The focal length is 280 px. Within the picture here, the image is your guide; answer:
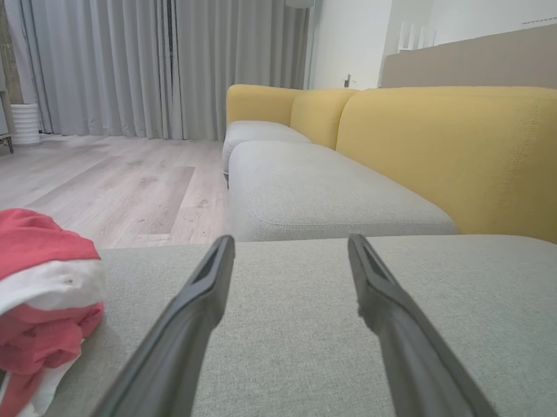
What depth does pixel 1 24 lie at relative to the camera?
2246mm

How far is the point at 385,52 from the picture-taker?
1.742 meters

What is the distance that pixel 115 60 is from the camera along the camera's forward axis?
10.019ft

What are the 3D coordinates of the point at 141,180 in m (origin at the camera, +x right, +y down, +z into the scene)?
(-0.879, -0.179, 1.866)

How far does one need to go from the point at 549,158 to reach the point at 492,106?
18.7cm

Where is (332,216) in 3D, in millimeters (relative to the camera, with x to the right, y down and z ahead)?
(126, 19, 654)

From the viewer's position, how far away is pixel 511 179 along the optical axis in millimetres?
652

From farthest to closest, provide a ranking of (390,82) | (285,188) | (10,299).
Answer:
(390,82) → (285,188) → (10,299)

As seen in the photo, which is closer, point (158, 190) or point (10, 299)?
point (10, 299)

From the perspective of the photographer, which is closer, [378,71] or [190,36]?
[378,71]

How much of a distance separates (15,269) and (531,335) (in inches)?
17.45

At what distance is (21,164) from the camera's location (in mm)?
2006

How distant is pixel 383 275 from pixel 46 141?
360.8 centimetres

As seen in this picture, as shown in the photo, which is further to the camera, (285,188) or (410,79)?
(410,79)

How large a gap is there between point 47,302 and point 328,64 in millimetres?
2911

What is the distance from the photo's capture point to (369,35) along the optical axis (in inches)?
74.72

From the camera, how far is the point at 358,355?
23.9 cm

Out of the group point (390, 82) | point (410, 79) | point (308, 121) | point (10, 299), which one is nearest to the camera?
point (10, 299)

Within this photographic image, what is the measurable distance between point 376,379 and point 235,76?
3572 mm

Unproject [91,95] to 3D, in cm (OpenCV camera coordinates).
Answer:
(-200.9, -121.9, 311.9)

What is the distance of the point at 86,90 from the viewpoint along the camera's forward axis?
10.166ft

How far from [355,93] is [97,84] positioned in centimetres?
289.8

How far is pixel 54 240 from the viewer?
205 millimetres
